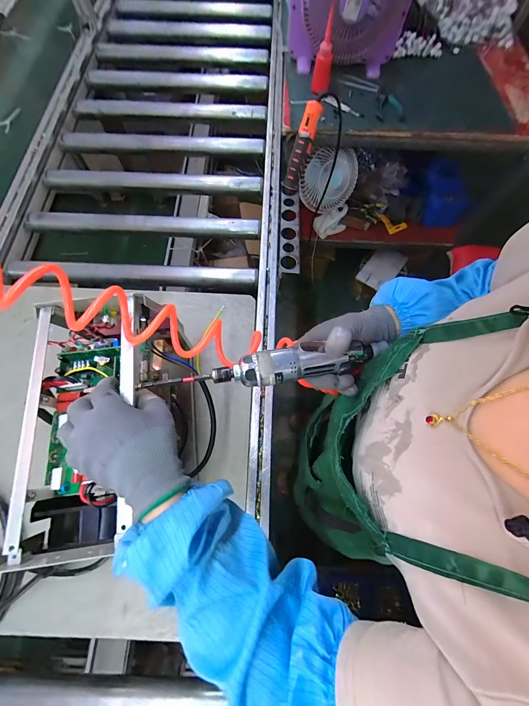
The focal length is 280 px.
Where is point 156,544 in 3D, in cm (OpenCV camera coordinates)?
(-7.6, 13.6, 20.1)

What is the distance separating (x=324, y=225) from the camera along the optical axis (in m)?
1.151

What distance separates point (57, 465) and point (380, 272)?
1.343 m

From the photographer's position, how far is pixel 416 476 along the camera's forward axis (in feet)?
0.686

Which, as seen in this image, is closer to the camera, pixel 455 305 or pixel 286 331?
pixel 455 305

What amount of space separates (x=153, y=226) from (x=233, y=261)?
0.552 meters

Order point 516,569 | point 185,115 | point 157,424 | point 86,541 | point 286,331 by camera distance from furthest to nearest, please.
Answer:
point 286,331, point 185,115, point 86,541, point 157,424, point 516,569

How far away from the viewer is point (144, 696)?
42.2cm

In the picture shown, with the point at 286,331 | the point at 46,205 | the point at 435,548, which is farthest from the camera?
the point at 286,331

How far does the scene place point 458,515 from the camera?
176 millimetres

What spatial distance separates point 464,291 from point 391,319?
0.326 feet

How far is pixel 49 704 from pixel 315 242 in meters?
1.383

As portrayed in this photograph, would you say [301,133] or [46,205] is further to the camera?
[46,205]

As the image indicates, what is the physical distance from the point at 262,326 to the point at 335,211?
76.2 cm

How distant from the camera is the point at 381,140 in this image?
0.813 meters

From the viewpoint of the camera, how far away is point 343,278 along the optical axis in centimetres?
151.4

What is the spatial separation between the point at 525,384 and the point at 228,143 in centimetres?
93.8

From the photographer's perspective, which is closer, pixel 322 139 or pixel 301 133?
pixel 301 133

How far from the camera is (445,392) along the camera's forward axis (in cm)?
22.3

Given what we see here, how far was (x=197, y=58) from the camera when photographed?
1056 mm

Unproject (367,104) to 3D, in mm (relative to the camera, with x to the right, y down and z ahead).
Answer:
(298, -723, 824)

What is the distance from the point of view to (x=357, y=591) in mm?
738

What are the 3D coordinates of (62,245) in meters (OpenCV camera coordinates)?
(-0.910, -0.484, 1.274)
